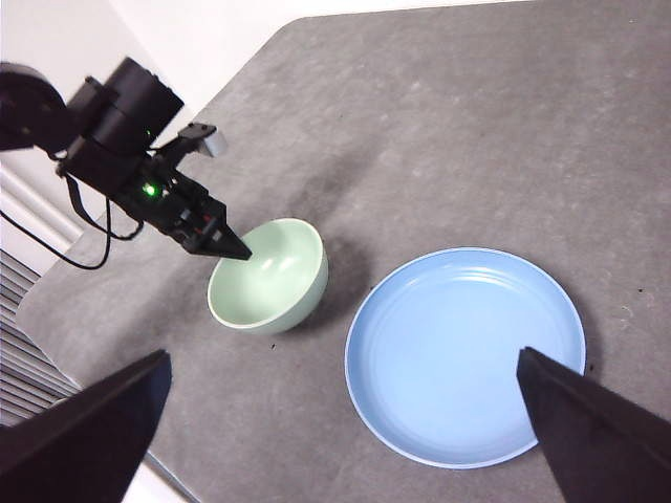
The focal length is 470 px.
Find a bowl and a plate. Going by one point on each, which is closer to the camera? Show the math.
Bowl: pixel (268, 275), depth ≈ 53.4 cm
Plate: pixel (467, 356), depth ≈ 40.9 cm
Depths: 40.9 < 53.4
Closer: plate
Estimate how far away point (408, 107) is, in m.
0.660
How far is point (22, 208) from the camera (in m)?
1.252
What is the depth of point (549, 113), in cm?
55.0
